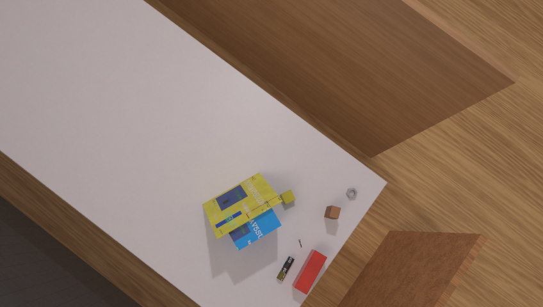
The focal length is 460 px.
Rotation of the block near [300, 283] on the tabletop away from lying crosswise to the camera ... 60 degrees
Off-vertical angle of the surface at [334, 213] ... 89 degrees
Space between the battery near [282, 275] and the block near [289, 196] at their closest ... 13.5 cm
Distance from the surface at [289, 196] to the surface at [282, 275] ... 20.7 cm
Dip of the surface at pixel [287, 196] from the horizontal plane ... 0 degrees
